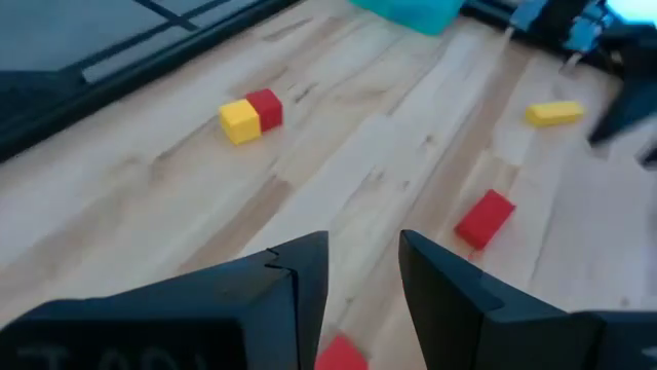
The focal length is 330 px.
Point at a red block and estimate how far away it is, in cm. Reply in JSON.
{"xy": [341, 354], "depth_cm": 22.9}
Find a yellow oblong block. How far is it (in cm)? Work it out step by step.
Position in the image: (554, 114)
Edges: (525, 116), (584, 111)
Size in pixels = √((584 - 525)² + (116 - 111)²) = 59 px
Actual size ≈ 7.8 cm
Distance = focal length · actual size / size in pixels = 330 · 7.8 / 59 = 43.6 cm
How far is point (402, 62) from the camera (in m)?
0.47
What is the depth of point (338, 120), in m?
0.39
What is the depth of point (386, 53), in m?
0.48
